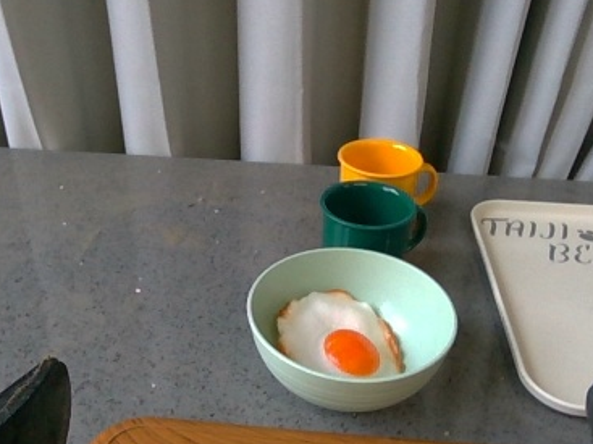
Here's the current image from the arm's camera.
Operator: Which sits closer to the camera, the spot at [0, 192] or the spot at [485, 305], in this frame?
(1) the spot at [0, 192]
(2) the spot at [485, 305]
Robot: (2) the spot at [485, 305]
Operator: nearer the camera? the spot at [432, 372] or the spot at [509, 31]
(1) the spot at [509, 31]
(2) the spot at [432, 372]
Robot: (2) the spot at [432, 372]
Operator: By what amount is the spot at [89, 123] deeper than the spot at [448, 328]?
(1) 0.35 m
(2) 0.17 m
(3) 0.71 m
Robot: (1) 0.35 m
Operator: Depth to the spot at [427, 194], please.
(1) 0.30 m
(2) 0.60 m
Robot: (2) 0.60 m
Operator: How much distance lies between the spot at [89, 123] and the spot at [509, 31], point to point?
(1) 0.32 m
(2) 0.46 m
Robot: (2) 0.46 m
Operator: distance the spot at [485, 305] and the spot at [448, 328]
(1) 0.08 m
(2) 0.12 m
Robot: (2) 0.12 m
